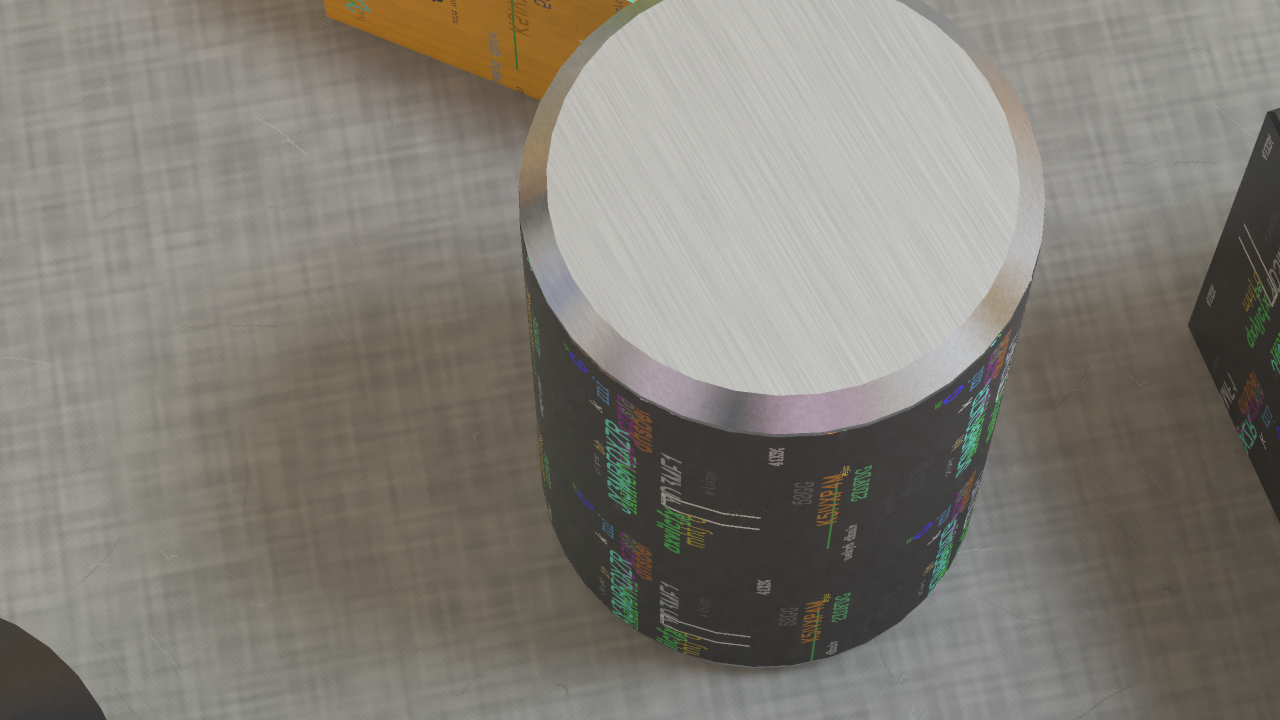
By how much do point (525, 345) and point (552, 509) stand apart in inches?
1.54

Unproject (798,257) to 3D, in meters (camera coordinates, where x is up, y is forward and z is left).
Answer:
(0.014, 0.441, -0.022)

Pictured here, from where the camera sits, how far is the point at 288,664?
0.53 meters

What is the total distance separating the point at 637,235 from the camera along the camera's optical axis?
44.2 cm

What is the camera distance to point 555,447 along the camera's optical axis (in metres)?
0.49

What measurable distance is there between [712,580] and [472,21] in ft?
0.40

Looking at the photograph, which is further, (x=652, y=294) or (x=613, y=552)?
(x=613, y=552)

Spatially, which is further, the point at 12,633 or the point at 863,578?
the point at 863,578

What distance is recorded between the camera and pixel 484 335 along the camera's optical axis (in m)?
0.56

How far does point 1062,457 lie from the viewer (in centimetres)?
54.7

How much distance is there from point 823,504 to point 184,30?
7.16 inches

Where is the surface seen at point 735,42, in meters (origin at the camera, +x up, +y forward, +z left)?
(0.045, 0.455, -0.014)

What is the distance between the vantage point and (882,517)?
47.4 cm

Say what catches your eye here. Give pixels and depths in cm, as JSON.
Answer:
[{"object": "can", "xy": [772, 312], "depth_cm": 43.8}]

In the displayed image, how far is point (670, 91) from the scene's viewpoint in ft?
1.48

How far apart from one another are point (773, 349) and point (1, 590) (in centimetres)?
16.7

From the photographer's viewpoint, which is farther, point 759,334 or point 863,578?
point 863,578

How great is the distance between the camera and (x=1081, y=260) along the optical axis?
1.845ft
